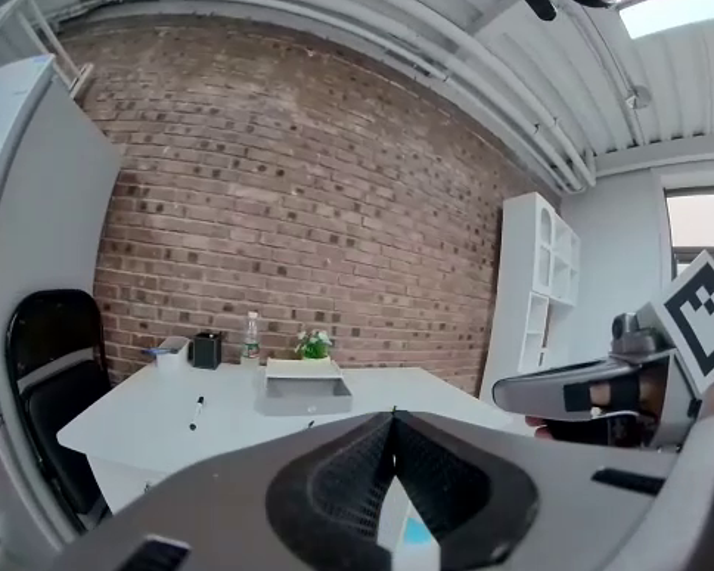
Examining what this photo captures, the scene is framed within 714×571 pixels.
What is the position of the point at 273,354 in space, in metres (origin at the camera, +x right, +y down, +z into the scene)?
(-0.361, 0.292, 0.915)

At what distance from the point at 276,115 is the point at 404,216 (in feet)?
2.64

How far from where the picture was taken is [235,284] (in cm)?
86.6

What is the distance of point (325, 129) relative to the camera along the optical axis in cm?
98.1

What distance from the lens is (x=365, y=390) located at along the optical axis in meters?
0.77

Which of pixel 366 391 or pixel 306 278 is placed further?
pixel 306 278

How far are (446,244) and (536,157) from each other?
54.54 inches

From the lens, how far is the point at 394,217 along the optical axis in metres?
1.11

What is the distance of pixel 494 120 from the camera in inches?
49.52

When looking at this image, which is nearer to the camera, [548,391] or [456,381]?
[548,391]

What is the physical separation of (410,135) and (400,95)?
0.30 meters

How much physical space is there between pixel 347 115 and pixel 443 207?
28.95 inches

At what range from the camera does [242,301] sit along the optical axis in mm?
875

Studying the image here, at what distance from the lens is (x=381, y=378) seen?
2.999 feet

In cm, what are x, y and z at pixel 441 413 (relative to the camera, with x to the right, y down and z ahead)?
(26.3, 41.2, 61.3)

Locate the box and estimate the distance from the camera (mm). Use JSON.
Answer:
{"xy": [306, 390], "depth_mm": 683}

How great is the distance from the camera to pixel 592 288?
1.42 metres

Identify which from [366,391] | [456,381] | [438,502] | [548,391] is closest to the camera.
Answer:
[438,502]
